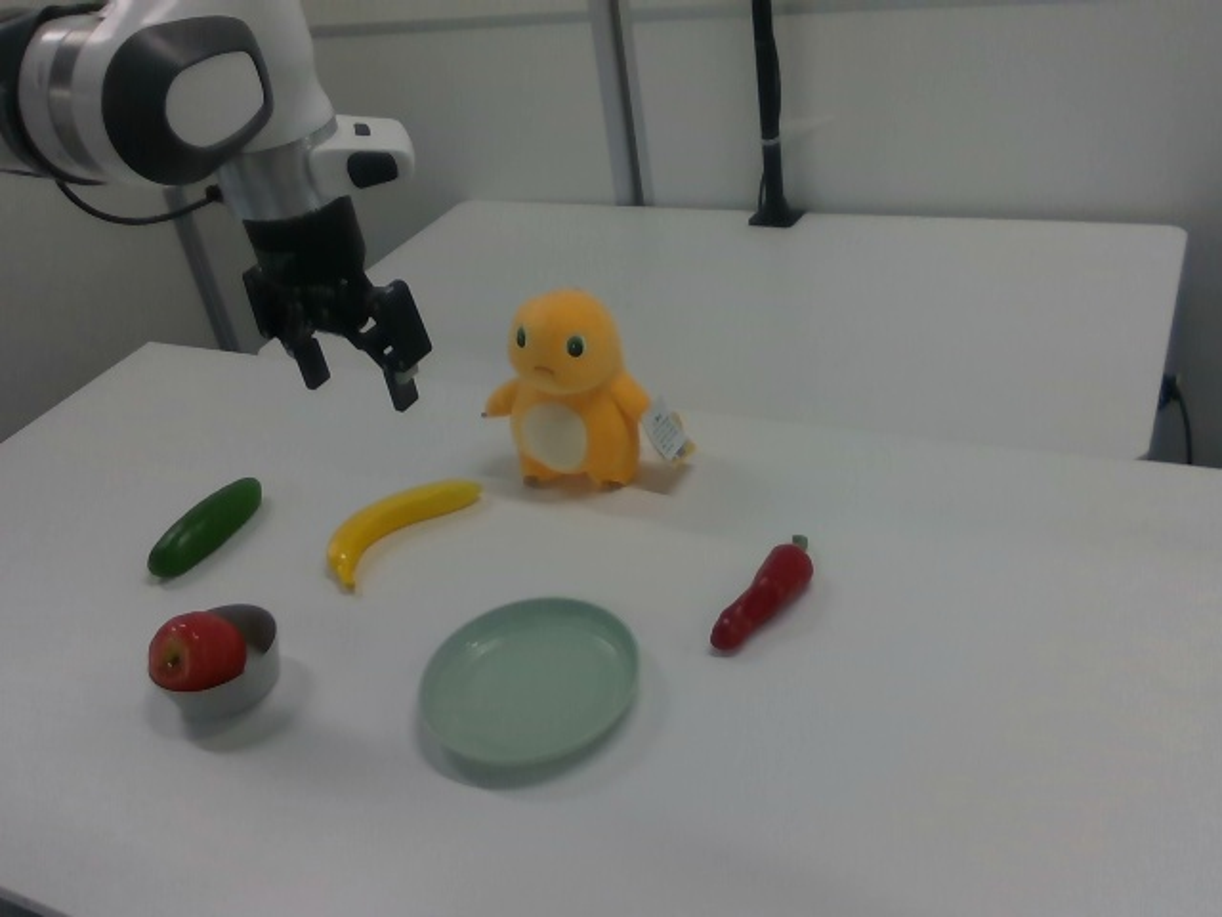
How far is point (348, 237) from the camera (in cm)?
80.5
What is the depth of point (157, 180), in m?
0.67
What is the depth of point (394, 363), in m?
0.84
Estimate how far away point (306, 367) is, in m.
0.91
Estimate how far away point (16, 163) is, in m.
0.70
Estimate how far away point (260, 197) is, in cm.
75.6
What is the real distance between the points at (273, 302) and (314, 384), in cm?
7.2
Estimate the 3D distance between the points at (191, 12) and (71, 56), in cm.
7.1
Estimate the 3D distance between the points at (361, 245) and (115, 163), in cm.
19.8
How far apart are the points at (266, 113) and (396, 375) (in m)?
0.22
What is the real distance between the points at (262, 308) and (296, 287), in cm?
9.0
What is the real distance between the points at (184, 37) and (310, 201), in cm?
13.9
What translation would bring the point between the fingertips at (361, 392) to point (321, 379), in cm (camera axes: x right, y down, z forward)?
-3.6, -1.2, 2.0
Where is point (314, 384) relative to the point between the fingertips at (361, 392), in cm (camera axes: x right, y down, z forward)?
-4.1, -0.7, 1.4
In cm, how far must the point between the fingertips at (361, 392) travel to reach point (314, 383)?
4.4
